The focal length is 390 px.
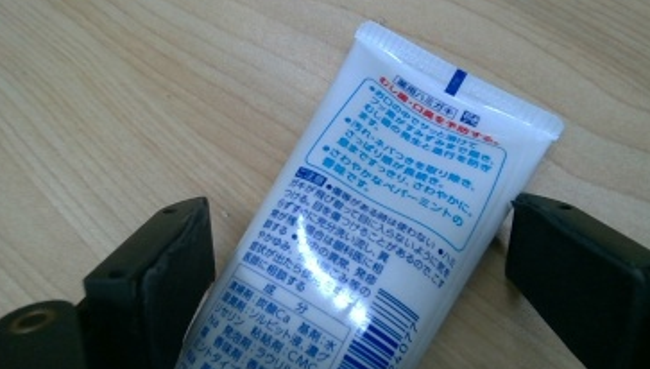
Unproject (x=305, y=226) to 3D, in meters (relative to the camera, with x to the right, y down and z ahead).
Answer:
(-0.005, 0.010, 0.094)

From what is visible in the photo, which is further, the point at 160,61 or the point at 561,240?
the point at 160,61

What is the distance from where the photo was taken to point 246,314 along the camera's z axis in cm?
8.9

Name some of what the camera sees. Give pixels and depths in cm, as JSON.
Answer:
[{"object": "tube", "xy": [396, 169], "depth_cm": 10.1}]

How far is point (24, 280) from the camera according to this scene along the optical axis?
108mm

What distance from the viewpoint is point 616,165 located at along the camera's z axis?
0.351 ft

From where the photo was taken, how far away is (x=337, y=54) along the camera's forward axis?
119 millimetres

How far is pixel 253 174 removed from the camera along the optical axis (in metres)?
0.112

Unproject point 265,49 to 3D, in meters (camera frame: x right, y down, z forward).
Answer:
(-0.018, -0.042, 0.121)

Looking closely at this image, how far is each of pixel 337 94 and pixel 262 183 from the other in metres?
0.033

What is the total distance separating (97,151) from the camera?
11.6 centimetres

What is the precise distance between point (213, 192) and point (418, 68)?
67 mm

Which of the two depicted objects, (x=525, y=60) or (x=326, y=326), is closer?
(x=326, y=326)

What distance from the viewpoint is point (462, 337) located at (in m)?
0.098

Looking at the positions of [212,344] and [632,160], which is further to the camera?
[632,160]

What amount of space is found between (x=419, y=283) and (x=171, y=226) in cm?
5.7

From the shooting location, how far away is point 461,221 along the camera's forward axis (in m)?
0.098

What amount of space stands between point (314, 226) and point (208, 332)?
33mm
